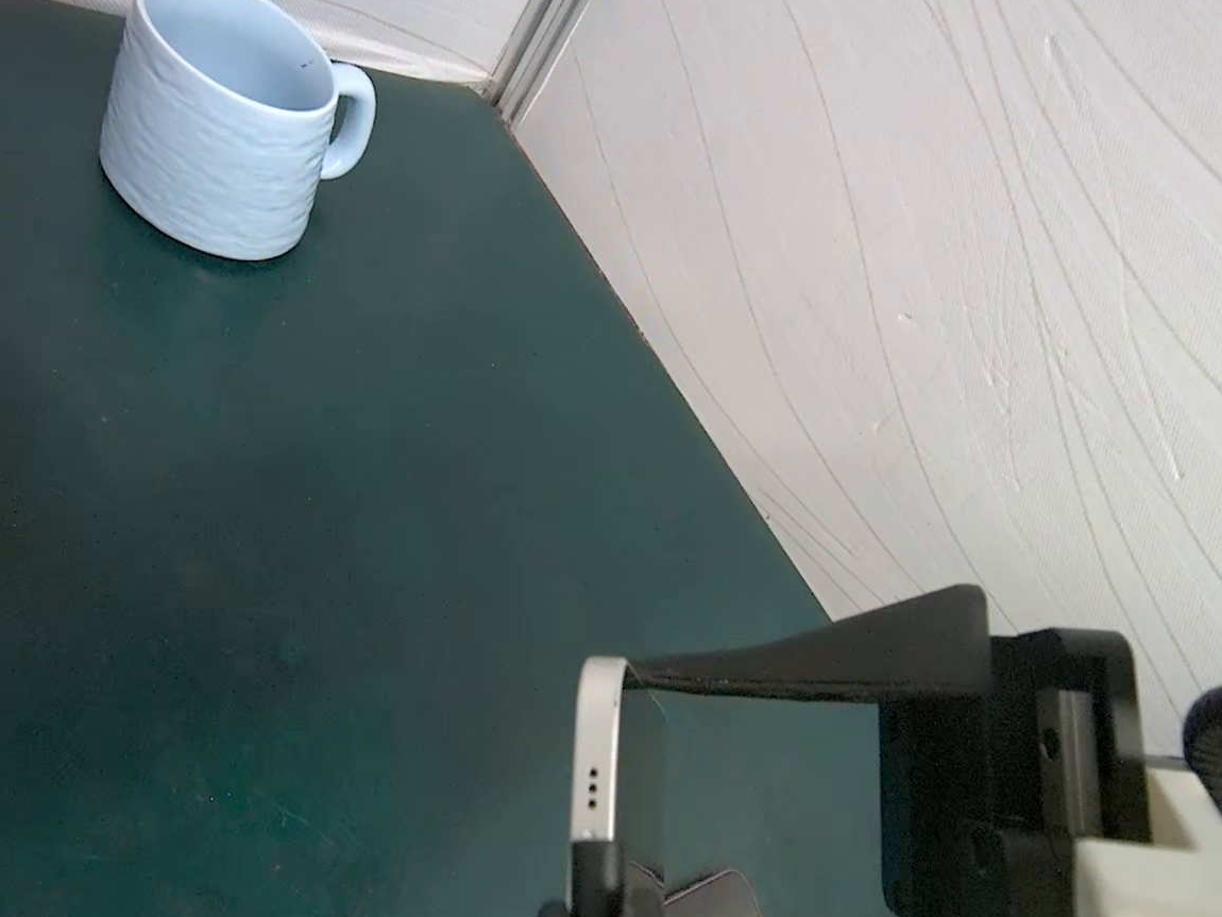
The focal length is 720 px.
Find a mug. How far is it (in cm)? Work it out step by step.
Position in the image: (222, 147)
Endpoints: (141, 215), (288, 16)
Apparent size = sqrt((288 - 141)^2 + (215 - 16)^2) = 247 px
Physical size ≈ 12.2 cm
Depth = focal length * physical size / apparent size = 720 * 12.2 / 247 = 35.6 cm
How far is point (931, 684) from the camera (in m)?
0.138
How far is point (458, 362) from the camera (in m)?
0.454
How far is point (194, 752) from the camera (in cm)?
26.9
